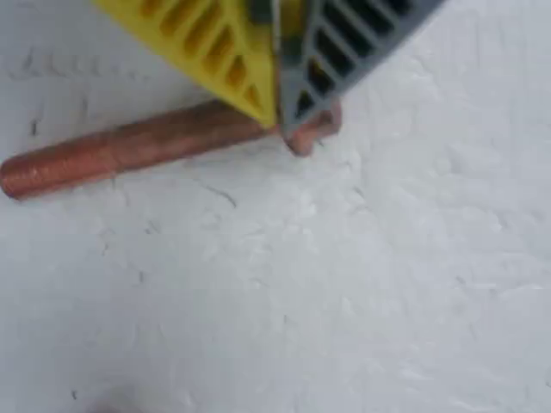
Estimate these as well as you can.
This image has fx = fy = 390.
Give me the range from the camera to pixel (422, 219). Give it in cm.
13.9cm
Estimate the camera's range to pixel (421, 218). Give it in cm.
13.9cm
